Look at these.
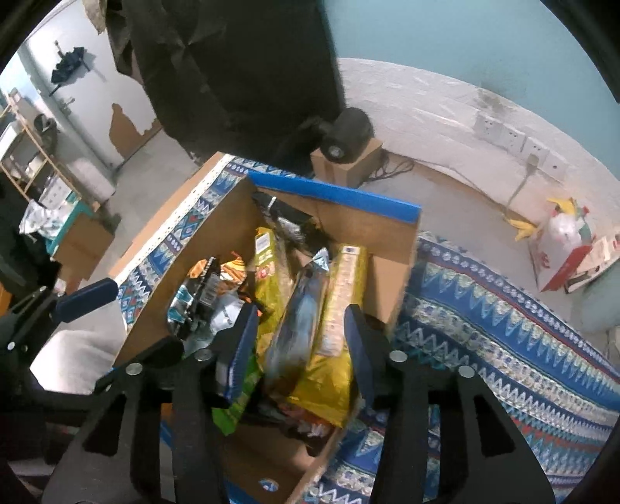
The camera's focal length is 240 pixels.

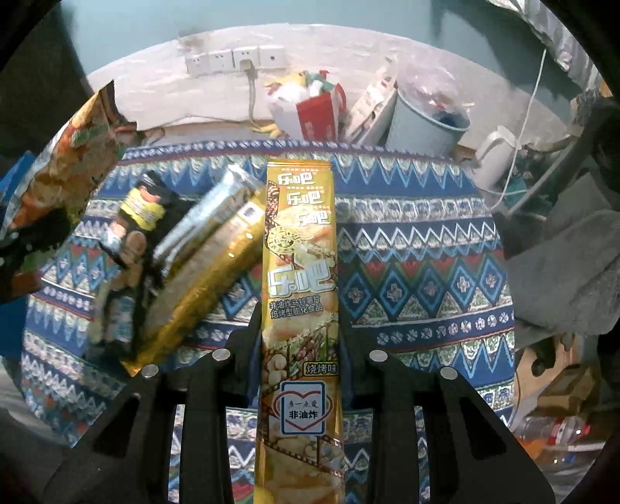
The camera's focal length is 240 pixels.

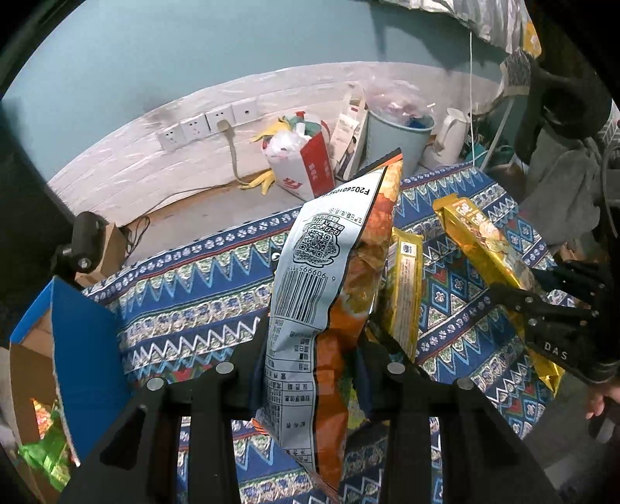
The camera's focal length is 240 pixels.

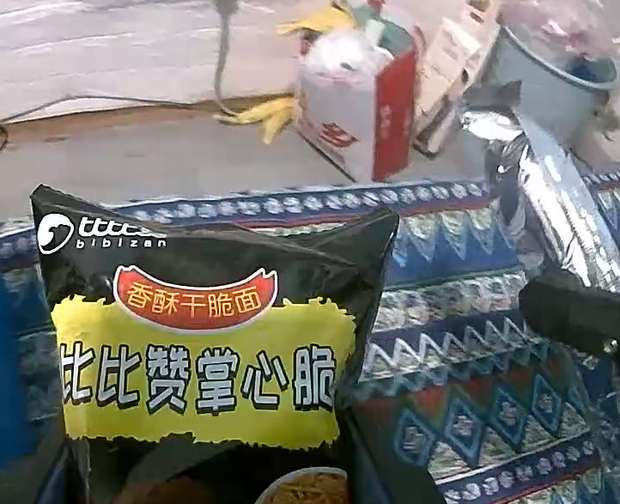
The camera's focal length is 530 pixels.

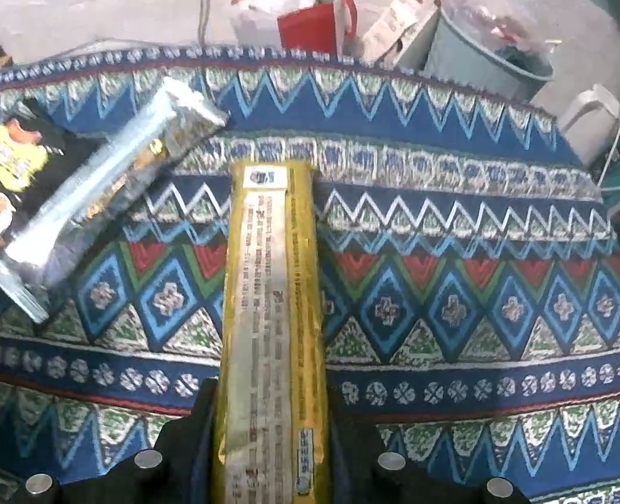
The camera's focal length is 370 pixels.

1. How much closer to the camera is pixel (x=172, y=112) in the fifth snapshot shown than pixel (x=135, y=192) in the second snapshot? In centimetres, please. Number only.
3.1
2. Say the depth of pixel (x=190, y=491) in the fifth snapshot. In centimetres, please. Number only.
6.4
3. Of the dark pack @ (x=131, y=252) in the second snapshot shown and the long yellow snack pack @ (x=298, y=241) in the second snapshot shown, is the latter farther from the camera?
No
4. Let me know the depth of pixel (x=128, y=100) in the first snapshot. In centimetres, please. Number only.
146.7
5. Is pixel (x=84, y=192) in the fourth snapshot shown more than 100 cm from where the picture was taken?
No
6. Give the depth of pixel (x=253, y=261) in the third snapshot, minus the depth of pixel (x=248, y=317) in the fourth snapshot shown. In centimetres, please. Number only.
16.8
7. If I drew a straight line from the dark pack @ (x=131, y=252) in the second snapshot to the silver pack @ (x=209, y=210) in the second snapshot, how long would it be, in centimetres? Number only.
9.3
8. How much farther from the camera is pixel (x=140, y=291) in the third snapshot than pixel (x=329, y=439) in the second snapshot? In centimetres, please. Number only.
16.5
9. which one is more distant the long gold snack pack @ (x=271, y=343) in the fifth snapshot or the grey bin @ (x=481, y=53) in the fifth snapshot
grey bin
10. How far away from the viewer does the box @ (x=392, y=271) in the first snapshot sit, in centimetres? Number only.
29.0
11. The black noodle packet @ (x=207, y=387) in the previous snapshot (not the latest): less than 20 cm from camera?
Yes
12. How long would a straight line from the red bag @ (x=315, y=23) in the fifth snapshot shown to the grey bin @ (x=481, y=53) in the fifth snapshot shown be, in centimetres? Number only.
27.1
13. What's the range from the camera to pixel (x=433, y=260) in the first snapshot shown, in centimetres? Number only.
27.5
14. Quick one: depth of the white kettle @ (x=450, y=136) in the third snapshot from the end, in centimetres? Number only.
78.5
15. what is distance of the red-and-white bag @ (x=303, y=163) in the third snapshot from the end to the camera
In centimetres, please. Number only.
61.4
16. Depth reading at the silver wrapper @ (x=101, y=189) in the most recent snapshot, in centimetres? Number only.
16.3
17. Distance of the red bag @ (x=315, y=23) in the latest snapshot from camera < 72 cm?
Yes
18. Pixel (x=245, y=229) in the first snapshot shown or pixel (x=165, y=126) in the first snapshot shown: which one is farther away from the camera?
pixel (x=165, y=126) in the first snapshot shown
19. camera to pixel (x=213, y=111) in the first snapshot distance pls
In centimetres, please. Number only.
51.8
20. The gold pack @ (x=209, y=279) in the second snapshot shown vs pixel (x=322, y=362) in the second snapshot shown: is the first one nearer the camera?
No
